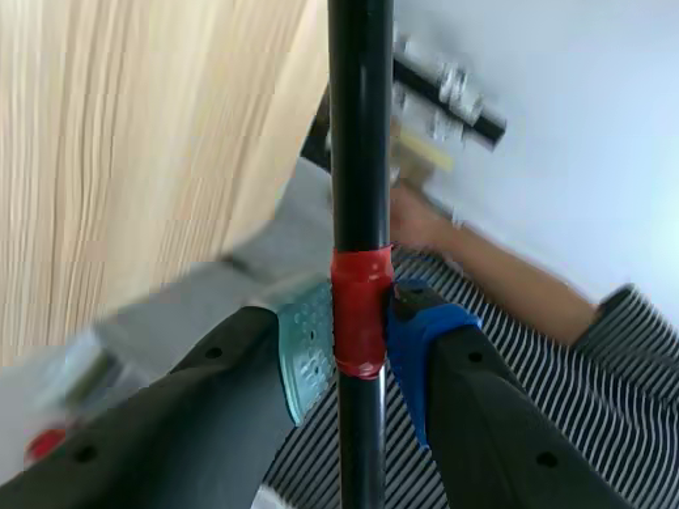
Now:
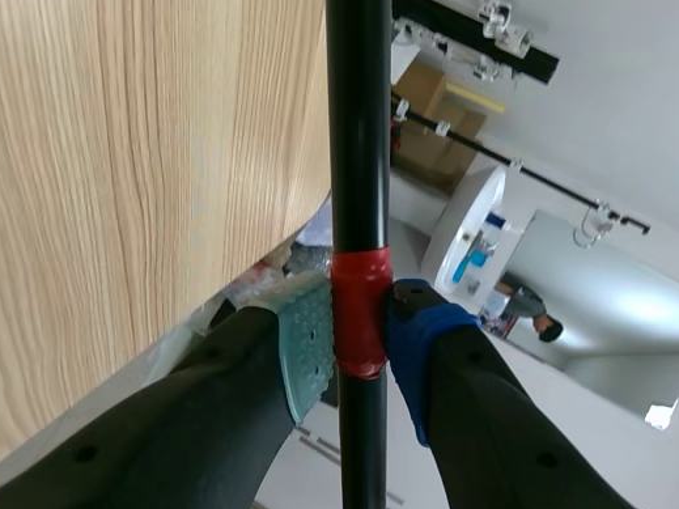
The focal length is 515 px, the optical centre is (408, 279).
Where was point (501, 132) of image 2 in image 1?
[446, 189]
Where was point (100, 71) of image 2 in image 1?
[66, 49]
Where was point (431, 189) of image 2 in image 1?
hidden
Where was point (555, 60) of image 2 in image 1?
[503, 129]
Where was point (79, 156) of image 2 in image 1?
[28, 127]
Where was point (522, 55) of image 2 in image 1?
[474, 119]
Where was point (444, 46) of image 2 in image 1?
[402, 97]
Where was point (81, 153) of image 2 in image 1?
[31, 125]
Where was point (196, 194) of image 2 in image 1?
[141, 189]
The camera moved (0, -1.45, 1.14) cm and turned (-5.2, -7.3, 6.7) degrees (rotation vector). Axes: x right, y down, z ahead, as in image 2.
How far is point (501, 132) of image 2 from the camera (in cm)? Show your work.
Same point in image 1: (446, 189)
Lens distortion: small
Corrected for the turn = (446, 189) rotated by (5.2, 7.3, -6.7) degrees = (500, 130)
Shift in y = 130 − 132 = -2 px, too small to triangulate
Estimated depth ≈ 230.9 cm
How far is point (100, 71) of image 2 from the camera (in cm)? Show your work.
Same point in image 1: (66, 49)
Lens distortion: small
Corrected for the turn = (66, 49) rotated by (5.2, 7.3, -6.7) degrees = (117, 48)
Shift in y = 48 − 71 = -23 px
Pixels from centre = 48 − 279 = -231 px
Depth = (focal length × move down − pixels from centre × move ahead) / shift = (515 × (-1.45) − (-231) × 1.14) / (-23) = (-746.75 − (-263.34)) / (-23) = -483.41 / (-23) = 21.0 cm
